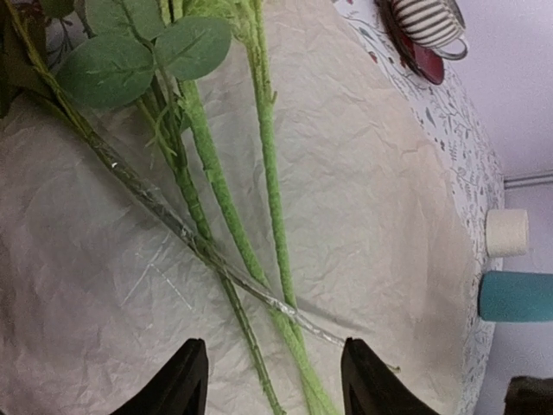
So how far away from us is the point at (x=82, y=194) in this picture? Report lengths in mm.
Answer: The depth is 111 millimeters.
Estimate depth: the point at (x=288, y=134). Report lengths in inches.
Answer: I'd estimate 7.2 inches.
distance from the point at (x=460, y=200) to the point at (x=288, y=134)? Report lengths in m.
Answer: Estimated: 0.340 meters.
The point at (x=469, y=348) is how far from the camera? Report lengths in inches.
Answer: The point at (x=469, y=348) sits about 16.0 inches away.
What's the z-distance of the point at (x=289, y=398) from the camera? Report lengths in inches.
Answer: 6.5 inches, roughly.
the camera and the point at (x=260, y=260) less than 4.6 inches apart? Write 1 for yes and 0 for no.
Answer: 0
